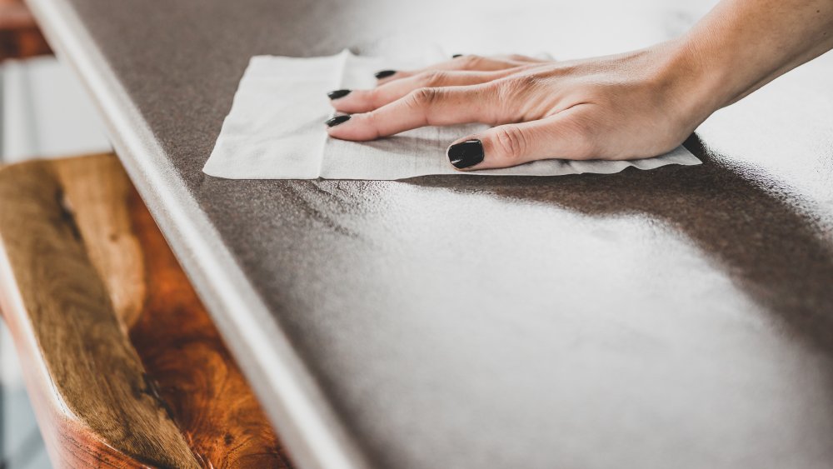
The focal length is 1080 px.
The white cloth is at a depth of four hundred eighty-seven millimetres.
